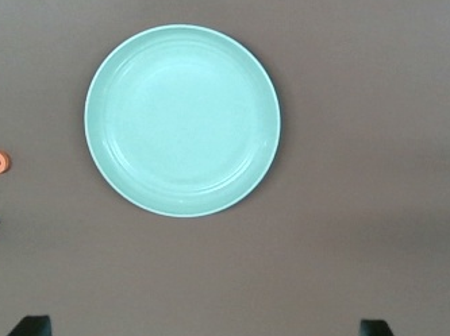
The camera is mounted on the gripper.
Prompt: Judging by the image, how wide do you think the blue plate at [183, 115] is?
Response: About 19.7 cm.

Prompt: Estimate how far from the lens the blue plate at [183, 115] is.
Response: About 54.8 cm.

